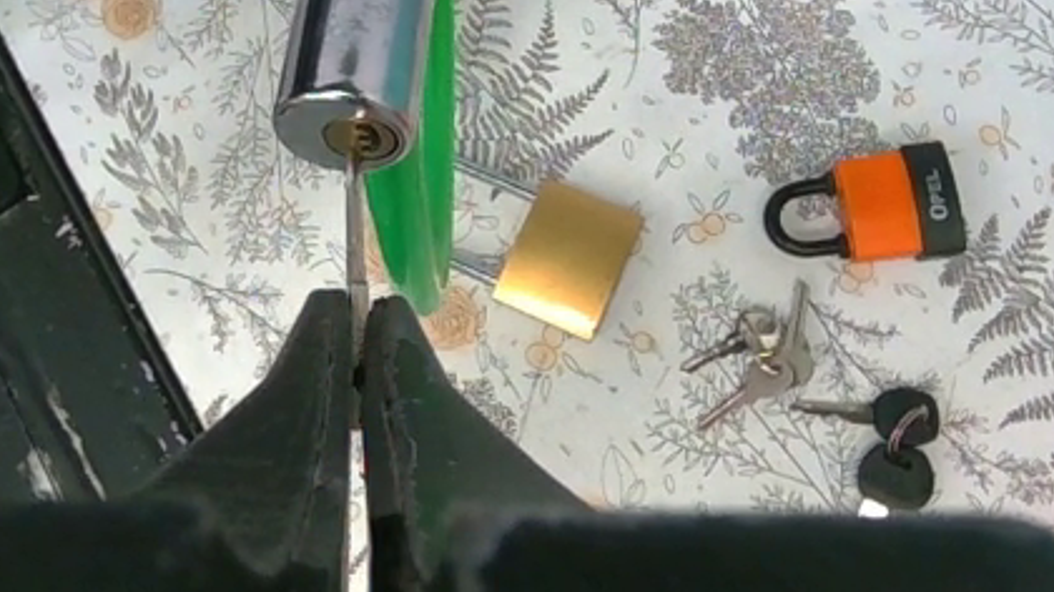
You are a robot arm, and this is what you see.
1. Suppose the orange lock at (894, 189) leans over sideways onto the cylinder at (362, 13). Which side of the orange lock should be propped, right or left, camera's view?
left
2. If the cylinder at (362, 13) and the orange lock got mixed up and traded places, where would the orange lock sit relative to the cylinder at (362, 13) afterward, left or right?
left
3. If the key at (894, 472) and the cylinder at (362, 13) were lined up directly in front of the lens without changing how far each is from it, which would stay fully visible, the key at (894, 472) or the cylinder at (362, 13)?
the cylinder
